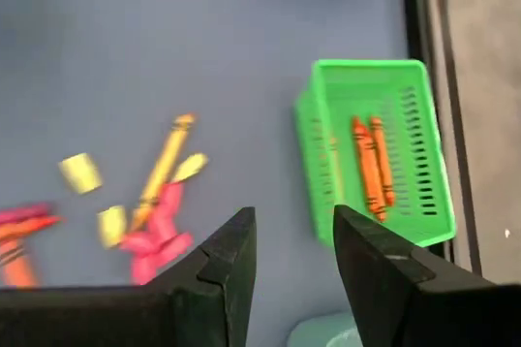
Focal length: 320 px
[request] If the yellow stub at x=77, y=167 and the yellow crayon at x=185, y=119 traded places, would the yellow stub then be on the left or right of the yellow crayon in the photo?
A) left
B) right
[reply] B
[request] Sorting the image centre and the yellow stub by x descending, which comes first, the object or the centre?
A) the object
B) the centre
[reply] B
